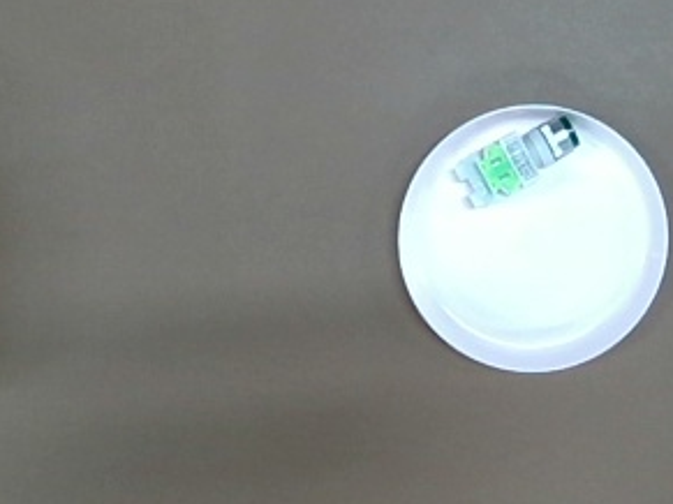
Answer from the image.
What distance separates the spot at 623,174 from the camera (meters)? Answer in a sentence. From the lens, the spot at 623,174 is about 0.611 m away.
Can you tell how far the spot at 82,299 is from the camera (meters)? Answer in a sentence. In this image, the depth of the spot at 82,299 is roughly 0.667 m.
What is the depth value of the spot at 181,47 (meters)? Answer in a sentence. The photo places the spot at 181,47 at a depth of 0.638 m.
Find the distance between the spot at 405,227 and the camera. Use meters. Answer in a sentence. From where the picture was taken, the spot at 405,227 is about 0.620 m away.
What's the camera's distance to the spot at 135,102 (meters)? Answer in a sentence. The camera is separated from the spot at 135,102 by 0.646 m.
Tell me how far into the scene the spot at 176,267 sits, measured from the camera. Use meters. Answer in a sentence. In this image, the depth of the spot at 176,267 is roughly 0.656 m.
